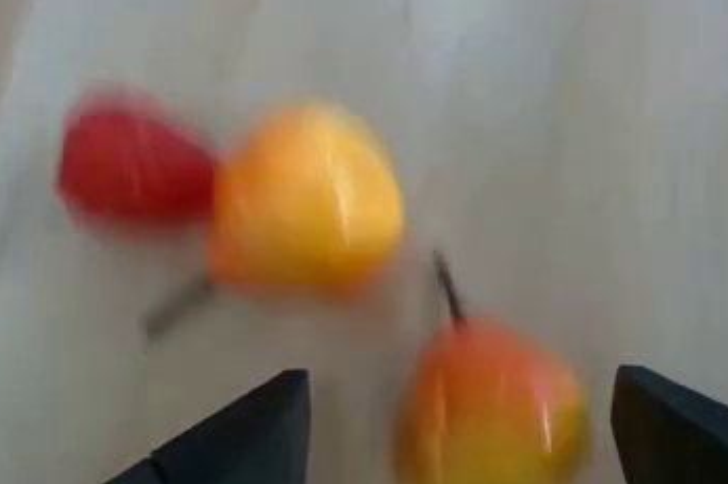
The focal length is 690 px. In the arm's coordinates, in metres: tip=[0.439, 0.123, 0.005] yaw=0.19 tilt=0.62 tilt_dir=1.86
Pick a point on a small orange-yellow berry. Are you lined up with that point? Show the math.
Small orange-yellow berry: pixel (484, 430)
Where the gripper would land if it went straight down: (479, 404)
Error right in the picture ≈ 0.000 m
Error up in the picture ≈ -0.005 m
Picture right, in the arm's axes = (cos(yaw), sin(yaw)) = (cos(0.19), sin(0.19)) = (0.982, 0.189)
Picture up, in the arm's axes = (-sin(yaw), cos(yaw)) = (-0.189, 0.982)
Move = error right × picture right + error up × picture up = 0.000 × (0.982, 0.189) + (-0.005) × (-0.189, 0.982) = (0.001, -0.005) m
Target = tip + move = (0.439, 0.123) + (0.001, -0.005) = (0.440, 0.118) m
Distance to move = √(0.001² + (-0.005)²) = 0.005 m
Lined up (within 0.02 m)? 0.005 < 0.02, so yes
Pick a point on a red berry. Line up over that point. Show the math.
Red berry: pixel (133, 165)
Where the gripper would land if it went straight down: (479, 404)
Error right in the picture ≈ -0.057 m
Error up in the picture ≈ 0.037 m
Picture right, in the arm's axes = (cos(yaw), sin(yaw)) = (cos(0.19), sin(0.19)) = (0.982, 0.189)
Picture up, in the arm's axes = (-sin(yaw), cos(yaw)) = (-0.189, 0.982)
Move = error right × picture right + error up × picture up = -0.057 × (0.982, 0.189) + 0.037 × (-0.189, 0.982) = (-0.063, 0.026) m
Target = tip + move = (0.439, 0.123) + (-0.063, 0.026) = (0.376, 0.149) m
Distance to move = √((-0.063)² + 0.026²) = 0.068 m
Lined up already (within 0.02 m)? 0.068 ≥ 0.02, so no
